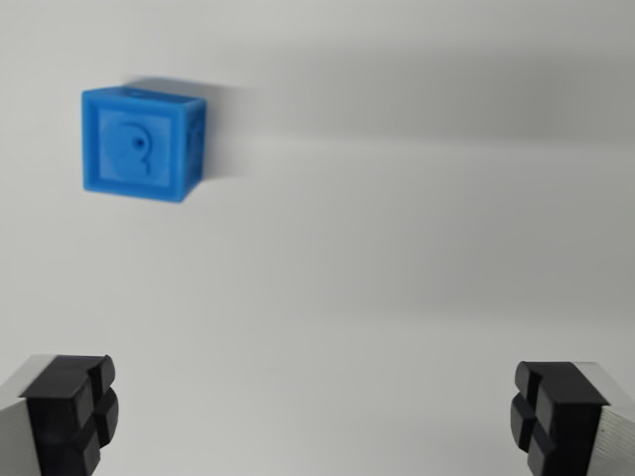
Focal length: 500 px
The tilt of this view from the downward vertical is 18°.
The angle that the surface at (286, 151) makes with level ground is 0°.
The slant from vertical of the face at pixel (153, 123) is 86°.
